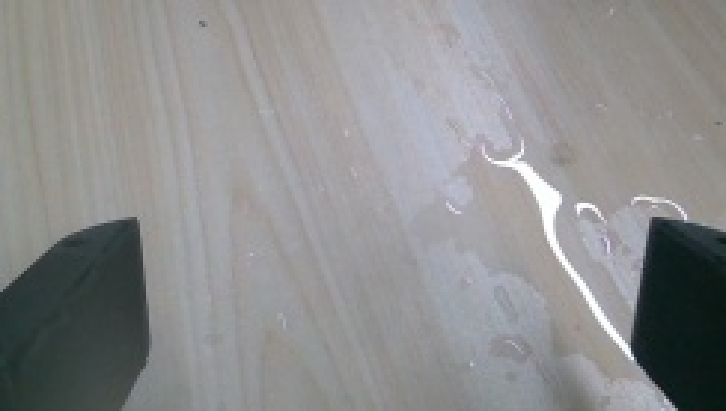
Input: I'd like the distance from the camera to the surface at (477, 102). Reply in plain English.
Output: The surface at (477, 102) sits 6.6 in from the camera.
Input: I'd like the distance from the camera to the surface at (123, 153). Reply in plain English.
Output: The surface at (123, 153) sits 7.2 in from the camera.
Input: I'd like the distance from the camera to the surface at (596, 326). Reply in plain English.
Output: The surface at (596, 326) sits 5.5 in from the camera.
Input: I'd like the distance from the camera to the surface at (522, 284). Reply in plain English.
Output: The surface at (522, 284) sits 5.8 in from the camera.
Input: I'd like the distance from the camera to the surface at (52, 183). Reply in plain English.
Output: The surface at (52, 183) sits 7.1 in from the camera.
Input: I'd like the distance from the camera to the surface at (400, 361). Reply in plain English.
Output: The surface at (400, 361) sits 5.6 in from the camera.
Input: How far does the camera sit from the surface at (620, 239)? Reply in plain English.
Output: The estimated depth of the surface at (620, 239) from the camera is 5.8 in.
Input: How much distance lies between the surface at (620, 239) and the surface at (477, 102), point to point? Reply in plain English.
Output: The real-world distance between the surface at (620, 239) and the surface at (477, 102) is approximately 1.9 in.
